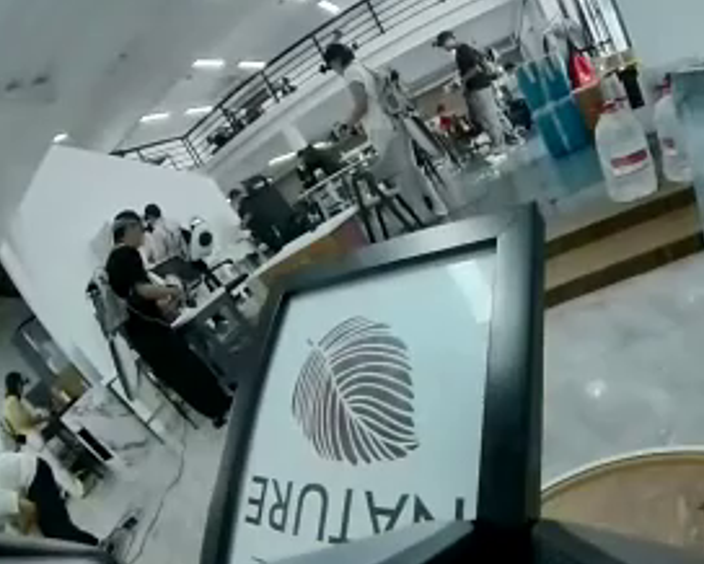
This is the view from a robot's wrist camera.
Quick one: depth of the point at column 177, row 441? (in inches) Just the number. 133.3
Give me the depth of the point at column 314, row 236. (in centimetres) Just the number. 233.7
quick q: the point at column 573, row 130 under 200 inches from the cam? yes
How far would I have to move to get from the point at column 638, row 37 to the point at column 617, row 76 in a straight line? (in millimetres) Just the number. 1022
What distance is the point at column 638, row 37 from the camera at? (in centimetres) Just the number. 223.6
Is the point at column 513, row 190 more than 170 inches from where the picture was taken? no
